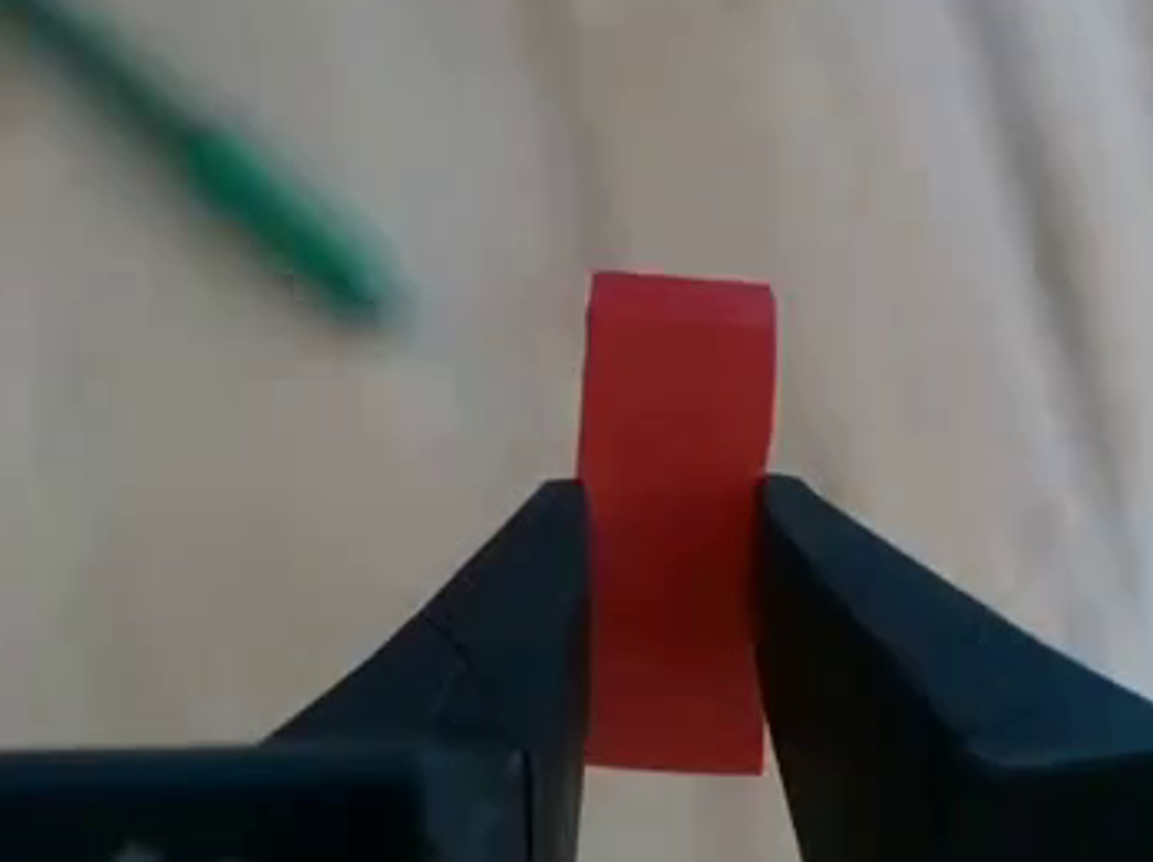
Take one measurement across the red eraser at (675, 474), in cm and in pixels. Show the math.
Real span ≈ 4.6 cm
Opposite edges: (667, 770), (681, 278)
Span in the image = √((681 - 667)² + (770 - 278)²) = 492 px
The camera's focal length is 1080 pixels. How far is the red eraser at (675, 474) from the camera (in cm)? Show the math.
Distance from the camera = focal length · real span / span in the image = 1080 · 4.6 / 492 = 10.1 cm
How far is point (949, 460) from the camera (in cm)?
20.0
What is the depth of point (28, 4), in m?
0.161
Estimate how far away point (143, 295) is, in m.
0.158
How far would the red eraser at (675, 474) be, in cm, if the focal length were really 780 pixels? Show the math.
Distance from the camera = focal length · real span / span in the image = 780 · 4.6 / 492 = 7.3 cm
